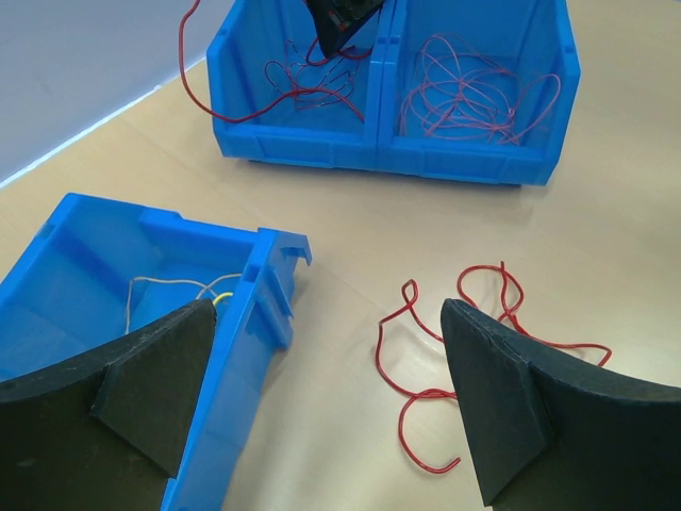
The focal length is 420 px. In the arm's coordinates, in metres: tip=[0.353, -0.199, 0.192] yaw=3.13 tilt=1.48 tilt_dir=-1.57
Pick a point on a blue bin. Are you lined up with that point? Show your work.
Blue bin: at (65, 292)
Where the gripper would land if it went straight down: (355, 421)
Gap right in the image ~ -0.192 m
Gap up in the image ~ 0.069 m
Image right, in the arm's axes = (cos(yaw), sin(yaw)) = (cos(3.13), sin(3.13)) = (-1.000, 0.012)
Image up, in the arm's axes = (-sin(yaw), cos(yaw)) = (-0.012, -1.000)
Move = gap right * image right + gap up * image up = -0.192 * (-1.000, 0.012) + 0.069 * (-0.012, -1.000) = (0.191, -0.071) m
Goal = tip + move = (0.353, -0.199) + (0.191, -0.071) = (0.544, -0.270) m
Distance to move = sqrt(0.191**2 + (-0.071)**2) = 0.204 m
Lined up (within 0.02 m)? 0.204 >= 0.02, so no
